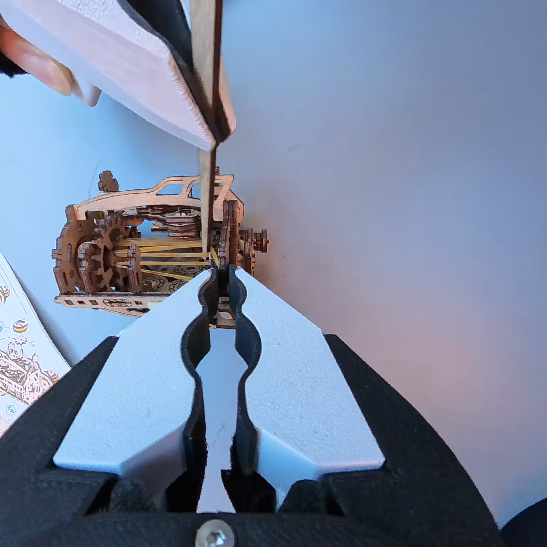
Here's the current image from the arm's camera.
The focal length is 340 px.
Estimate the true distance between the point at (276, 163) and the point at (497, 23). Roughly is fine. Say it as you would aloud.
Five inches
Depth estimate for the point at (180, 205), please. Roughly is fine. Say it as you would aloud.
Six inches
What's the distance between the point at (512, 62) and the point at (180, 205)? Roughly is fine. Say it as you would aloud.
Seven inches
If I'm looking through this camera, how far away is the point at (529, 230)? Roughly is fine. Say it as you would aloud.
Eight inches
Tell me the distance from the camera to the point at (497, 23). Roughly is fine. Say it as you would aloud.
Eight inches
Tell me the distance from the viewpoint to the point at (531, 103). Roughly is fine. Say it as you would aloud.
Eight inches
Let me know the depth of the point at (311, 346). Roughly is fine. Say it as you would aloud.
Four inches
